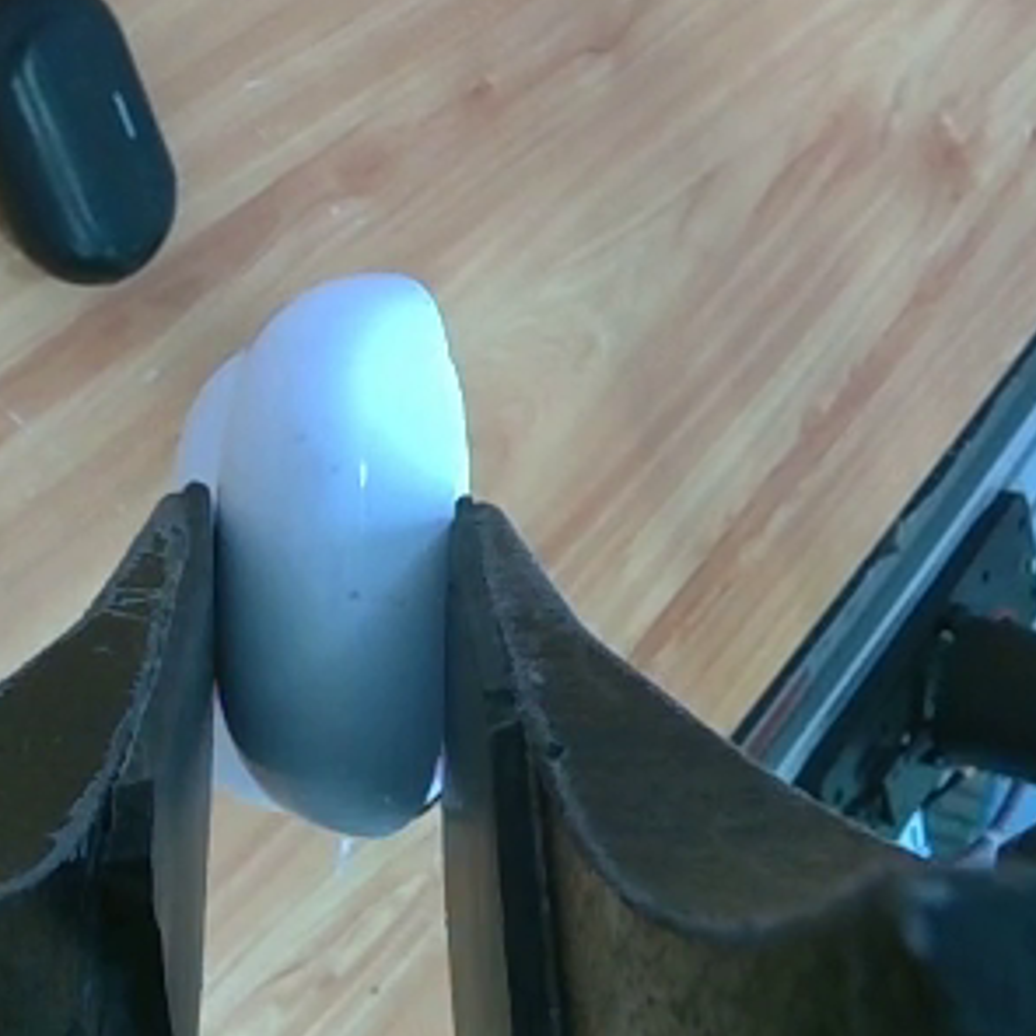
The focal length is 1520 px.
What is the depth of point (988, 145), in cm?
65.0
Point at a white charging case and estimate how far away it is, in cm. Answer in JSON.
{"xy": [348, 414], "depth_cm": 13.5}
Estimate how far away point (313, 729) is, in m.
0.130
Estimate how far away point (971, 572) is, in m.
0.654
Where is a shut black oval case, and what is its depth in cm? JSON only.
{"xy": [61, 124], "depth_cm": 30.5}
